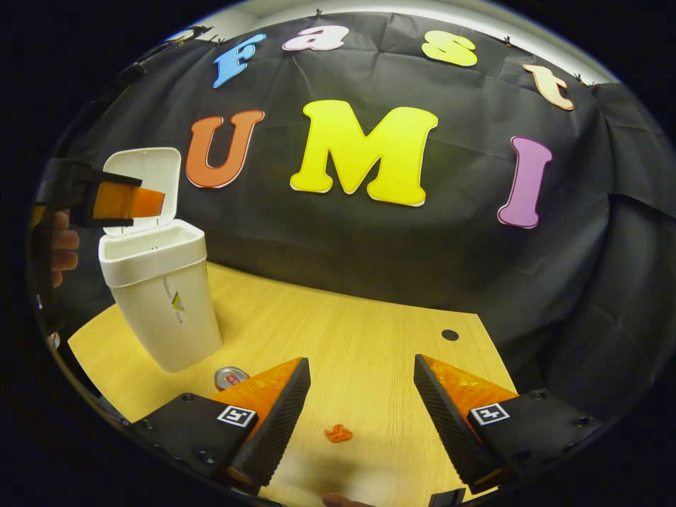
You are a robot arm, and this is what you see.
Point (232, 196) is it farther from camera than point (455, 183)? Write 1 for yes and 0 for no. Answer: 1
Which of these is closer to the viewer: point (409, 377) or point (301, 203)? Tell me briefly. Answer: Point (409, 377).
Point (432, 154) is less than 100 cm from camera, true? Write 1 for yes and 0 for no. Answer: 1
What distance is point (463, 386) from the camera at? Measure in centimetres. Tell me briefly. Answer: Close to 8.4 cm.
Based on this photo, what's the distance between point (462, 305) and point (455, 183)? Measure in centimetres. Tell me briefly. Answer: Around 43.9 cm.
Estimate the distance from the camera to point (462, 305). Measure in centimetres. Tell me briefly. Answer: Point (462, 305) sits about 63.8 cm away.
